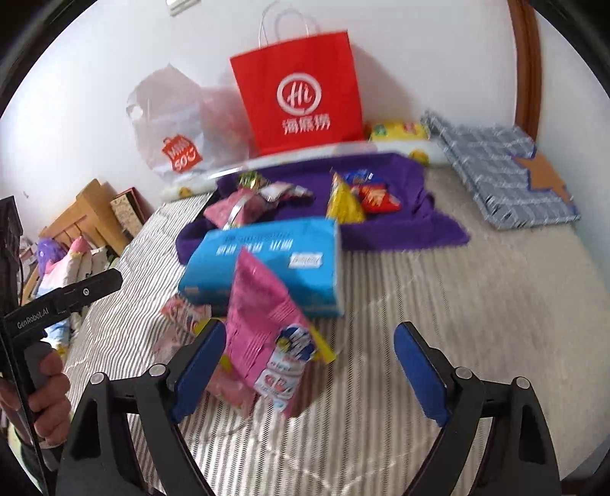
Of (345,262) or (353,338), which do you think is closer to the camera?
(353,338)

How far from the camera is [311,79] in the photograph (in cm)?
33.4

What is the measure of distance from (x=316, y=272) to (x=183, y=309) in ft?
0.490

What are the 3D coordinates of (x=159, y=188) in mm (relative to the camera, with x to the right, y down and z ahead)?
(-525, -250, 672)

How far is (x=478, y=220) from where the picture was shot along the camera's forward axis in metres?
0.264

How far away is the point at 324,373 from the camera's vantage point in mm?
177

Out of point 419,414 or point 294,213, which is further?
point 294,213

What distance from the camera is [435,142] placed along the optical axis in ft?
1.198

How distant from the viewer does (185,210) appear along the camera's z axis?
1.480ft

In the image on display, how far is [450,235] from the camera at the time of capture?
0.786 feet

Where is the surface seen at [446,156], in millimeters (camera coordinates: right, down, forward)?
(255, -192, 354)

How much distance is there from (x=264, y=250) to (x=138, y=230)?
2.734 ft

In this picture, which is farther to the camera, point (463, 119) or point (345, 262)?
point (463, 119)

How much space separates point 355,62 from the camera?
0.369m

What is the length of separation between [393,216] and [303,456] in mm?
280

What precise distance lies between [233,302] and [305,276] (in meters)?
0.060

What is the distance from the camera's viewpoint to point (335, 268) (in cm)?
18.4

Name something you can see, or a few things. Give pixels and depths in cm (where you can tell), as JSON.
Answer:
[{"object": "blue tissue pack", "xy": [267, 260]}, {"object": "pink snack bag", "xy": [263, 324], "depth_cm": 14.5}]
